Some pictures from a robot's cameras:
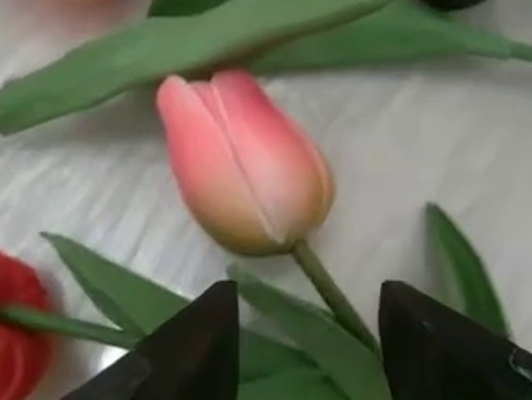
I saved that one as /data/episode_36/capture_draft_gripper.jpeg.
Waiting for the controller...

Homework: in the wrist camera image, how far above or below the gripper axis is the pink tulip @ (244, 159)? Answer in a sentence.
That's 3 centimeters up, gripper frame.
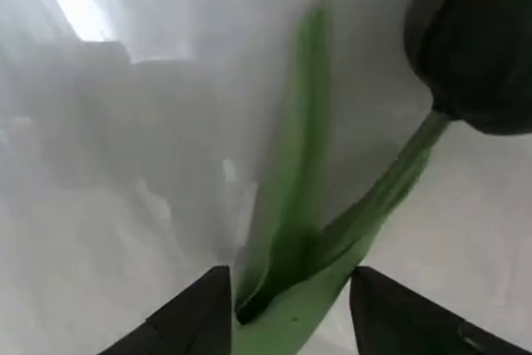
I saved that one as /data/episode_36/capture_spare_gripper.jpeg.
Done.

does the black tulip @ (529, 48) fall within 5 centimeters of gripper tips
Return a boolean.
false
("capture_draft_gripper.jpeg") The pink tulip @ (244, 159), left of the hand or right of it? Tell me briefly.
Left!
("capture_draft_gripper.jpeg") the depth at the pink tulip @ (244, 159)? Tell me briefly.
Estimated at 11 centimeters.
